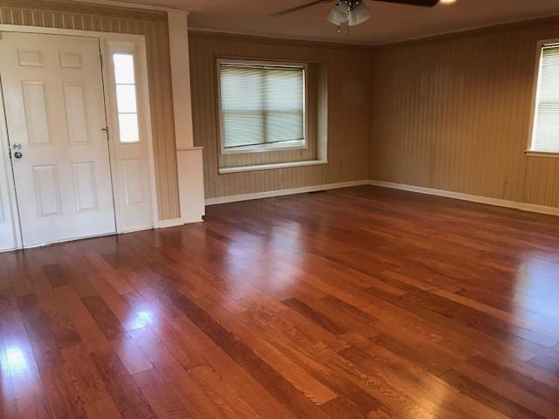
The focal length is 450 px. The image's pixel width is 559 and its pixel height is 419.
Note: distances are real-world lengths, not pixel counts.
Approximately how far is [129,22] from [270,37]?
2.56 meters

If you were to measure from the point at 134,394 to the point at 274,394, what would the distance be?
0.69 metres

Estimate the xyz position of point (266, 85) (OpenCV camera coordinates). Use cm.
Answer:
(-20, -200, 719)

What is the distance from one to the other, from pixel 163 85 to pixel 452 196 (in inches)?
185

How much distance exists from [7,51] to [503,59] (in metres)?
6.04

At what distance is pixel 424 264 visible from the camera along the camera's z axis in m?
4.01

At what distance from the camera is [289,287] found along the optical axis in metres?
3.52

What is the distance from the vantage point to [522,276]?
12.1 feet

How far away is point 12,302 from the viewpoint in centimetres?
333

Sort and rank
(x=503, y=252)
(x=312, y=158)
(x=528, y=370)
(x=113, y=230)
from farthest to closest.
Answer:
(x=312, y=158), (x=113, y=230), (x=503, y=252), (x=528, y=370)

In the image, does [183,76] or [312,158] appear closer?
[183,76]

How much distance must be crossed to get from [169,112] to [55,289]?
99.1 inches

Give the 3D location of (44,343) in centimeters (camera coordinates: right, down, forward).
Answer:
(-143, 81, 272)

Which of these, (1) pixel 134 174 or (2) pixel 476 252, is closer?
(2) pixel 476 252

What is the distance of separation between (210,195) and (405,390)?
498 cm

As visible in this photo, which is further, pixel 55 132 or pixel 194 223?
pixel 194 223

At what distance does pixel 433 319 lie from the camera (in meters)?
2.95

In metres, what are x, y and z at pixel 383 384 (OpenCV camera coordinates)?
(0.53, 0.88, 2.26)

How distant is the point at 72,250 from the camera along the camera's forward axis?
182 inches

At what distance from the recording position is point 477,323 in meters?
2.88

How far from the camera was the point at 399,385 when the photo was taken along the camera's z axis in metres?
2.24

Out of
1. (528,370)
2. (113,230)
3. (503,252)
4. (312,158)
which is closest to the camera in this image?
(528,370)

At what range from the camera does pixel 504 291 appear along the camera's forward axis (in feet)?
11.1
